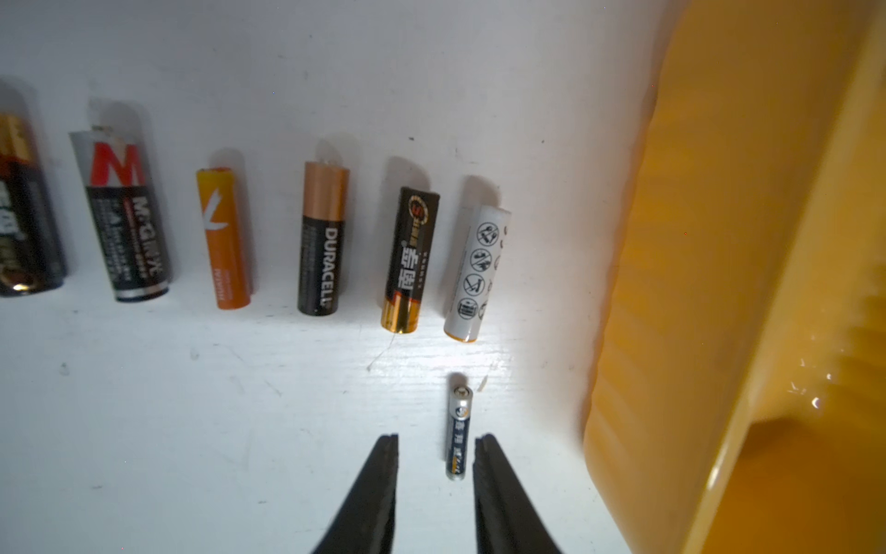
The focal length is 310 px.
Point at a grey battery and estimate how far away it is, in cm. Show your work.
Location: (463, 395)
Endpoints: (453, 479), (462, 385)
Size in pixels = √((462 - 453)² + (479 - 385)²) = 94 px
Actual size ≈ 4.3 cm
Distance = focal length × actual size / size in pixels = 310 × 4.3 / 94 = 14.2 cm
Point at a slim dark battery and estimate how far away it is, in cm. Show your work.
Location: (416, 210)
Endpoints: (397, 332), (420, 190)
Size in pixels = √((420 - 397)² + (332 - 190)²) = 144 px
Actual size ≈ 4.8 cm
Distance = focal length × actual size / size in pixels = 310 × 4.8 / 144 = 10.3 cm
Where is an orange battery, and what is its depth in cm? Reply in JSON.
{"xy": [213, 179], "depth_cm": 9.5}
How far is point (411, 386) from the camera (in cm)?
13.5
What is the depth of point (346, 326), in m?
0.123
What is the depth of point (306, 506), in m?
0.144
